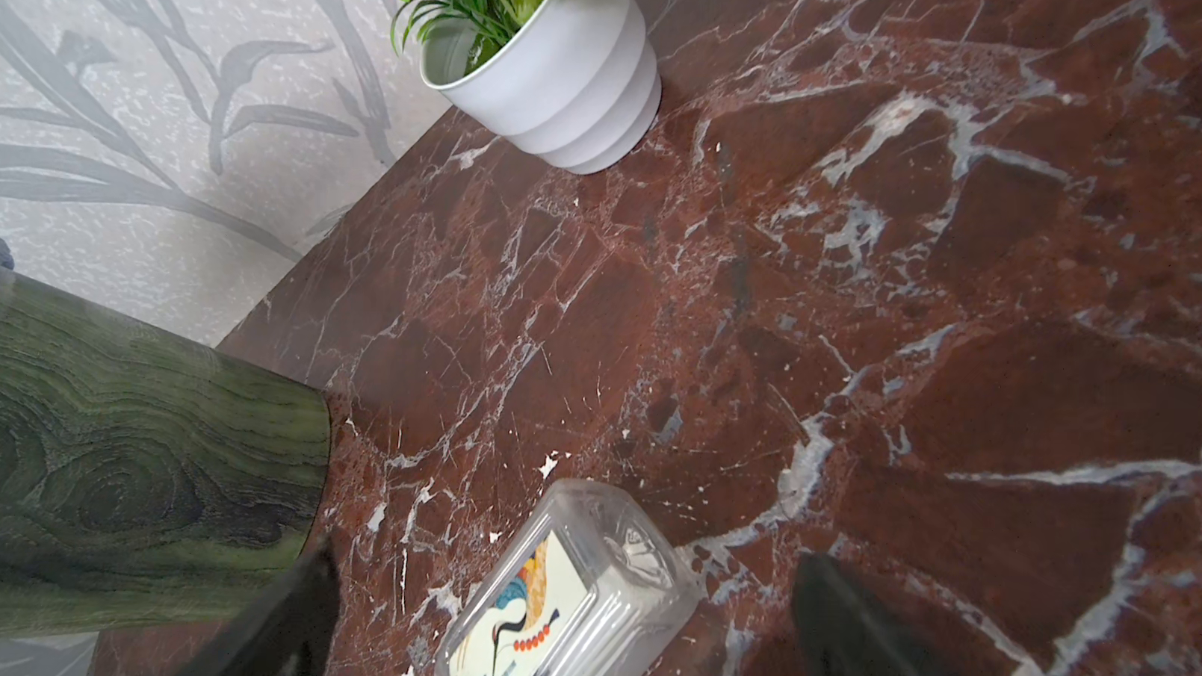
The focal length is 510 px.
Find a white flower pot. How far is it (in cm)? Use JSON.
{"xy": [564, 91], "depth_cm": 27.6}
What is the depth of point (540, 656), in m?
0.176
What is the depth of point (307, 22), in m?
0.488
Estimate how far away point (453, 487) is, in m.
0.321
